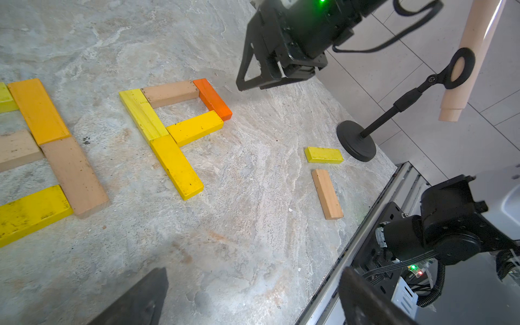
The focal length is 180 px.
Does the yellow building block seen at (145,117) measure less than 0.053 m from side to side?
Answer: yes
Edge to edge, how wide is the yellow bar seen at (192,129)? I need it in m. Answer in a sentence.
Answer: I'd put it at 0.033 m.
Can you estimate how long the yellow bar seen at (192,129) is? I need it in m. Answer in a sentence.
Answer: I make the yellow bar seen at (192,129) about 0.084 m.
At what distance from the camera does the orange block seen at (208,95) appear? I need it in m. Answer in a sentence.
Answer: That's 0.329 m.
